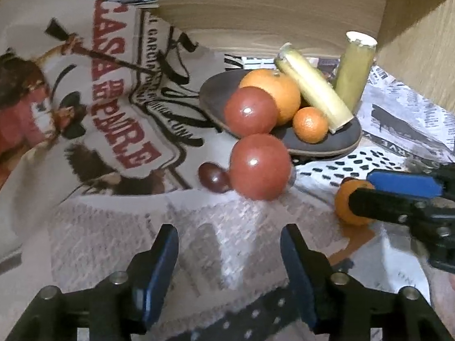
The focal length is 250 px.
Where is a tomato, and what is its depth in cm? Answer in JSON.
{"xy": [259, 166], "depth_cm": 16.8}
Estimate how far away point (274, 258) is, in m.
0.14
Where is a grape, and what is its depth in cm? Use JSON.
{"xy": [214, 177], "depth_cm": 18.6}
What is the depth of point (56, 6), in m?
0.17
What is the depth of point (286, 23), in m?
0.40
